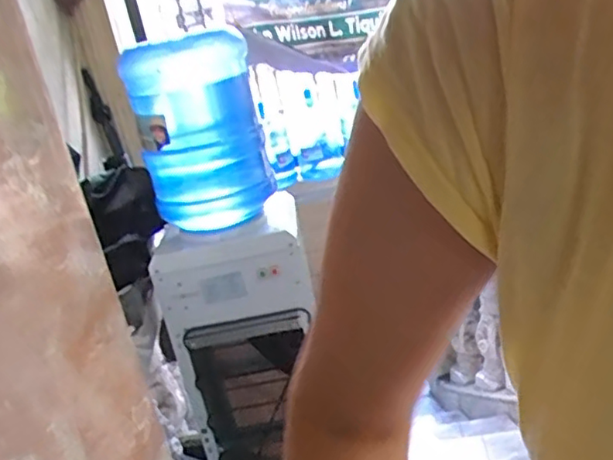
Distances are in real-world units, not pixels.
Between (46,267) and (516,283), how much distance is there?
0.583 meters

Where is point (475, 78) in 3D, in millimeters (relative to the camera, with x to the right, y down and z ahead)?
(59, -53, 216)

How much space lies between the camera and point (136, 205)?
1.375 meters

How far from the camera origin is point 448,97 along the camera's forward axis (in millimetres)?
223

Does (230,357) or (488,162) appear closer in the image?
(488,162)

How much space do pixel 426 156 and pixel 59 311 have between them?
57.5cm

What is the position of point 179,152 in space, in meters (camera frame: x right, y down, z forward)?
(-0.241, -0.147, 1.179)

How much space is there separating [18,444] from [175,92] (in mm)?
717

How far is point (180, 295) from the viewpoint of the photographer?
126.3cm

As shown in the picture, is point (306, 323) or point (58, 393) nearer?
point (58, 393)

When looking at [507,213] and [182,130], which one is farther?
[182,130]

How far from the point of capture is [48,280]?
689 millimetres

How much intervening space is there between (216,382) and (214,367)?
0.040 m

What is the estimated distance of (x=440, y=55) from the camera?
8.65 inches

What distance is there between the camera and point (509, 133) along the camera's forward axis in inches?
8.51

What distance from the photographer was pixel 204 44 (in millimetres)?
1177

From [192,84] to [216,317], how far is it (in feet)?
1.537

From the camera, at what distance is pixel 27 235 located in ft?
2.126

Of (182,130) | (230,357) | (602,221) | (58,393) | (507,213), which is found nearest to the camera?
(602,221)

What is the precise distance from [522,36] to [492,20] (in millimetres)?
11

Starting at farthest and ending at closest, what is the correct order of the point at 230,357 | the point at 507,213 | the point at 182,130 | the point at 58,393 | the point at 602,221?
the point at 230,357
the point at 182,130
the point at 58,393
the point at 507,213
the point at 602,221

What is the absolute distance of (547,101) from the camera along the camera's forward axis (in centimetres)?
20.4

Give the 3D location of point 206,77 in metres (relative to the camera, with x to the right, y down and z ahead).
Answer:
(-0.188, -0.286, 1.161)
